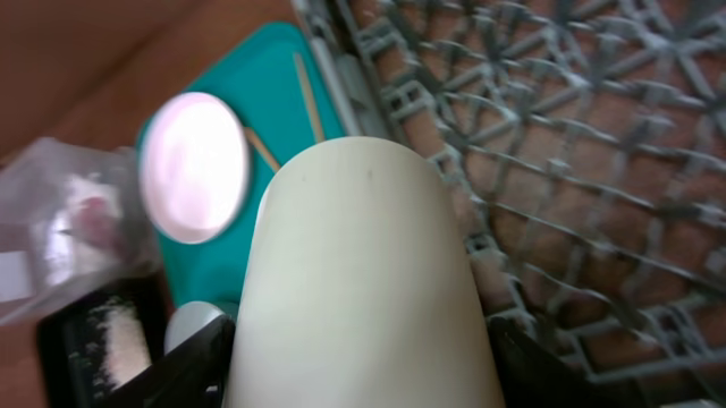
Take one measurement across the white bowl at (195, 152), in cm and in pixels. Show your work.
Physical span ≈ 18.7 cm
Edges: (194, 92), (194, 243)
Span in pixels = 243 - 92 = 151 px
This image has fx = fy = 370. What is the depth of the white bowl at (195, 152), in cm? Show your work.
Depth = focal length · physical span / span in pixels = 370 · 18.7 / 151 = 45.8 cm
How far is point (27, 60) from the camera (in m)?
0.487
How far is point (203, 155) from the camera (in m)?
0.464
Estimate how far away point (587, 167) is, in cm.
27.6
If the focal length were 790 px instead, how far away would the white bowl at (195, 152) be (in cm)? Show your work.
Depth = focal length · physical span / span in pixels = 790 · 18.7 / 151 = 97.8 cm
